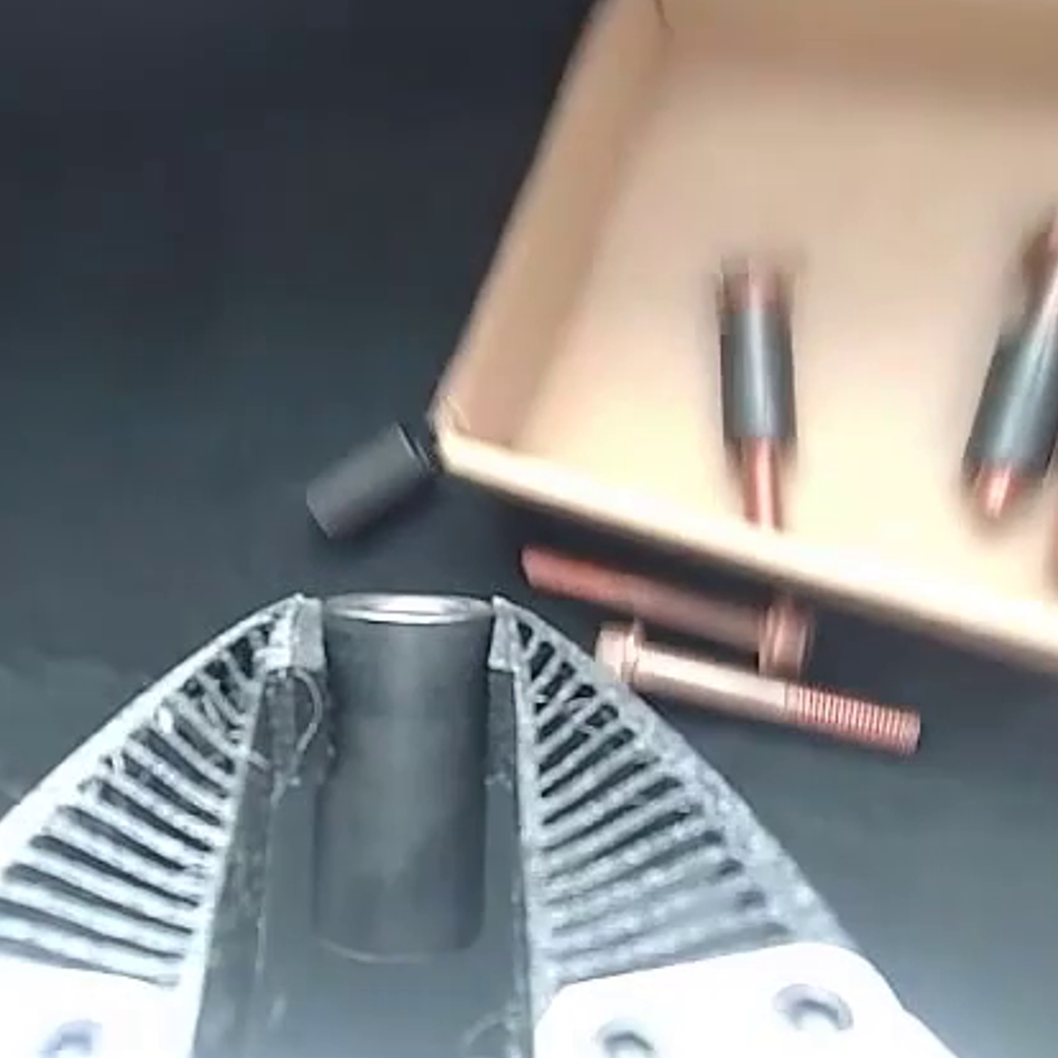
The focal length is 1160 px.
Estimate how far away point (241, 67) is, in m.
0.391
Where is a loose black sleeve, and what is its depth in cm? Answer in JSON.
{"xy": [371, 481], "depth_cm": 33.1}
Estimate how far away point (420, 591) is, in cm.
32.8
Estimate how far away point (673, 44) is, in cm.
32.6
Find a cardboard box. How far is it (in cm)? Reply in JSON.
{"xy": [614, 300], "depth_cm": 31.9}
